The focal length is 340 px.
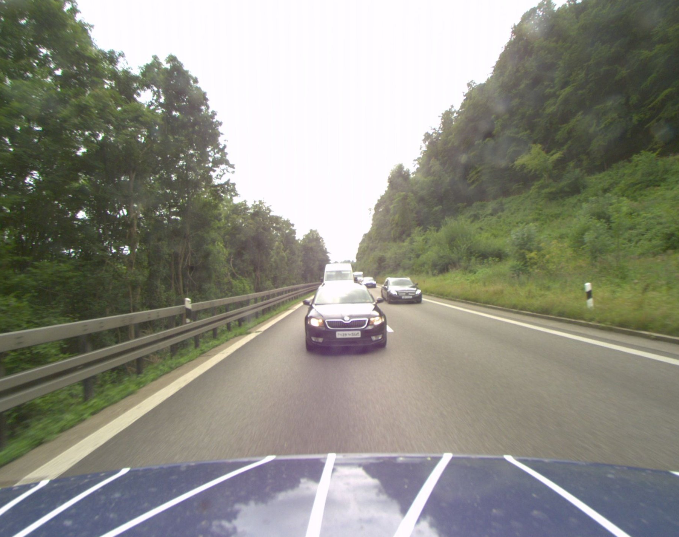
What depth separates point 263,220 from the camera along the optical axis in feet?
116

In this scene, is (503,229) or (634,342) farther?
(503,229)

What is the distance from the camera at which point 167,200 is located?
19117 mm

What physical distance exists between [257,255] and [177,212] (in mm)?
17110

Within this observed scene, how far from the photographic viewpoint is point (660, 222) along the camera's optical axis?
2875 centimetres

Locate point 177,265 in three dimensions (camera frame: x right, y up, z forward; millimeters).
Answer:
(-10358, 139, 21621)

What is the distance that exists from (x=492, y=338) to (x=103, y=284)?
11.5 m

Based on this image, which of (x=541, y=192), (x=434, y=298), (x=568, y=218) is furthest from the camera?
(x=541, y=192)

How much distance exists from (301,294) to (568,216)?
4440cm

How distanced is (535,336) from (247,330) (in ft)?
28.6

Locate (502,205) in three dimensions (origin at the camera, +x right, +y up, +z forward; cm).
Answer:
(3039, 1171, 6562)

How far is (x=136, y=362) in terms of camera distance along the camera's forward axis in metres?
5.52

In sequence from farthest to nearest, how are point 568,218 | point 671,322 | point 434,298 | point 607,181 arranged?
point 607,181 → point 568,218 → point 434,298 → point 671,322

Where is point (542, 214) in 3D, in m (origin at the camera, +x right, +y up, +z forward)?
(30.91, 8.14, 53.75)

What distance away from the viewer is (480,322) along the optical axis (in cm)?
1155

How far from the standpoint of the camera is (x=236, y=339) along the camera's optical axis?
10.3m

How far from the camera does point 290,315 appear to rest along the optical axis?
16217 mm

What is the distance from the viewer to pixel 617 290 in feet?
43.6

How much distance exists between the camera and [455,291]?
20.9 meters

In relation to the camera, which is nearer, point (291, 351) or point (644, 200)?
point (291, 351)

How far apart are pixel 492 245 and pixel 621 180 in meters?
24.9

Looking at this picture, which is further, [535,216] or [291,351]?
[535,216]

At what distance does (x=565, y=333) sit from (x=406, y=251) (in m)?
55.0
